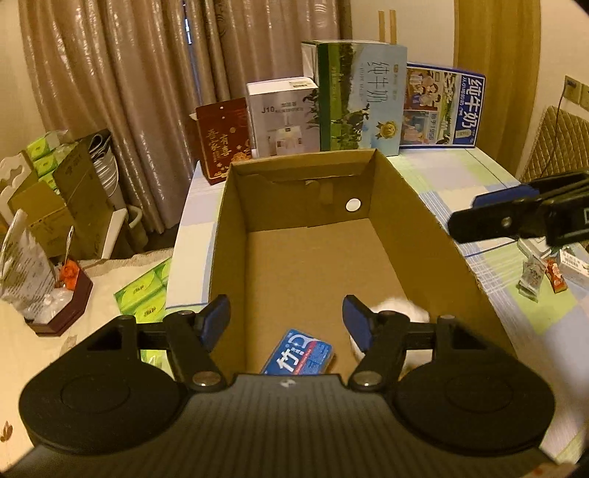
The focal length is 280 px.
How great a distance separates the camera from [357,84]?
484 millimetres

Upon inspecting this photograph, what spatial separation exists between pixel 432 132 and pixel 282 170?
0.489 meters

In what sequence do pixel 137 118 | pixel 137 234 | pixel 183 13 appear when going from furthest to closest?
pixel 137 234 > pixel 137 118 > pixel 183 13

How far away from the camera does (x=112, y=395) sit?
0.046 m

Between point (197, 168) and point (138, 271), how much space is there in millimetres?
379

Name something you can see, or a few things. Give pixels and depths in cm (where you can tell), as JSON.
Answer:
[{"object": "white carton", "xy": [283, 117], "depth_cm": 51.1}, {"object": "red box", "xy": [222, 135], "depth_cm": 51.7}, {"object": "white cloth", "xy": [405, 309]}, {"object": "blue floss box", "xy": [300, 354], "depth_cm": 25.2}, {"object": "open cardboard box", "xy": [420, 207], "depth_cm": 27.2}]

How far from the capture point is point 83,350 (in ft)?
0.195

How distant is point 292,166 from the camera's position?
374mm

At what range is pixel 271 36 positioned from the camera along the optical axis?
1096 millimetres

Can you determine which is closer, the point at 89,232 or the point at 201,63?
the point at 89,232

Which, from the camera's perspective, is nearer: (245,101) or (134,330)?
(134,330)

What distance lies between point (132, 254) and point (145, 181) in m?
0.472

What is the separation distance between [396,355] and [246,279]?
310 mm

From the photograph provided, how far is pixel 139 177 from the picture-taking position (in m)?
1.388

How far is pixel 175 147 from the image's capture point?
1.430 m

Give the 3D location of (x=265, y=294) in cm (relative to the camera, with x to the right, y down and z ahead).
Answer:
(-2.9, 8.1, 35.3)

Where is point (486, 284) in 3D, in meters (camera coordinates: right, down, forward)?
(0.295, 0.076, 0.324)

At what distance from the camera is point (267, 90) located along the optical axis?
47.9 centimetres
